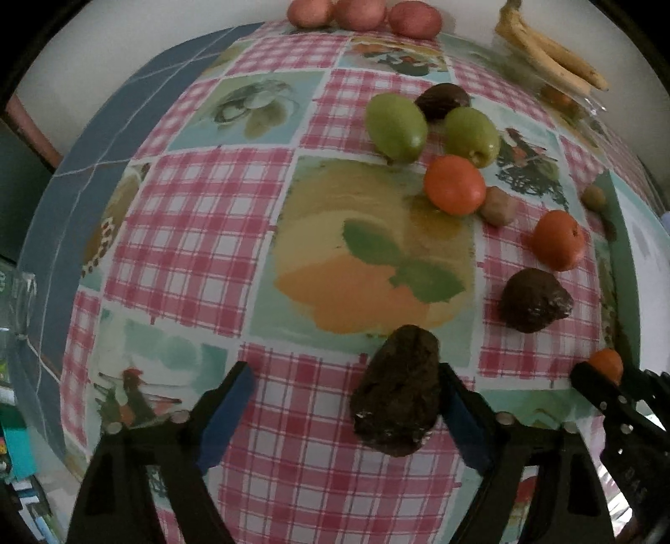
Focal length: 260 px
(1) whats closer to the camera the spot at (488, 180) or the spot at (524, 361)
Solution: That would be the spot at (524, 361).
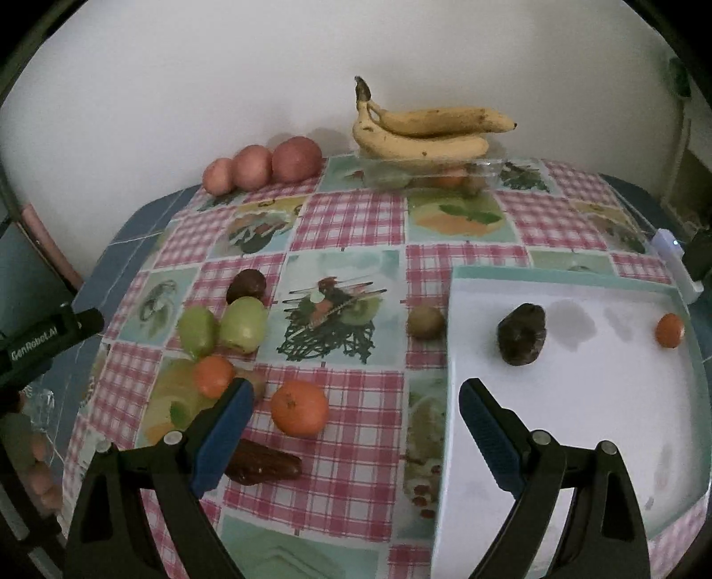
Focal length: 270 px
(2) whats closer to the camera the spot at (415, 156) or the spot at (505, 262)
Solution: That would be the spot at (505, 262).
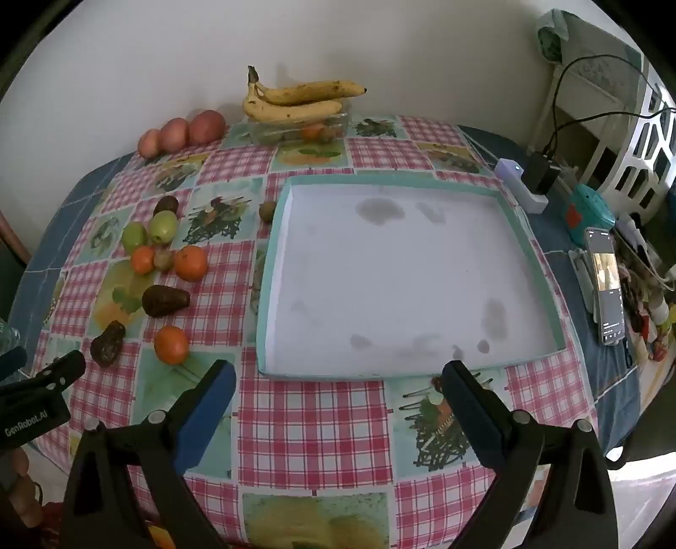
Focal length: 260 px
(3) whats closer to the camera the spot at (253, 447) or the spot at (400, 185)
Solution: That would be the spot at (253, 447).
